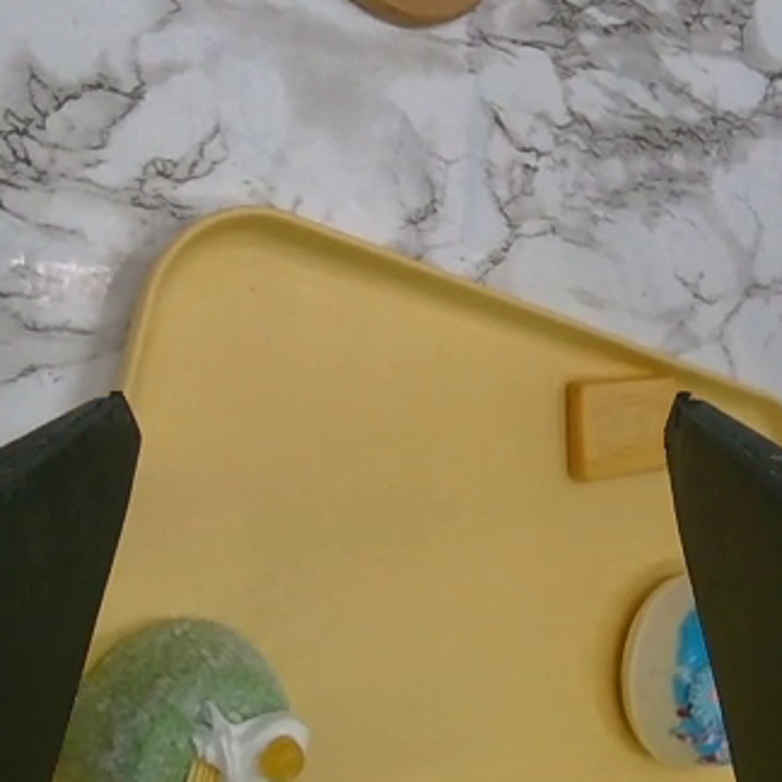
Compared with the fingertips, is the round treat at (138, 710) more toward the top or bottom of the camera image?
Bottom
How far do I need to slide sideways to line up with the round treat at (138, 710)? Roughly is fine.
6 cm to the left
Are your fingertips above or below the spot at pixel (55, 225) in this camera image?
Below
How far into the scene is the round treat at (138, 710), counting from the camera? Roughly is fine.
About 22 cm
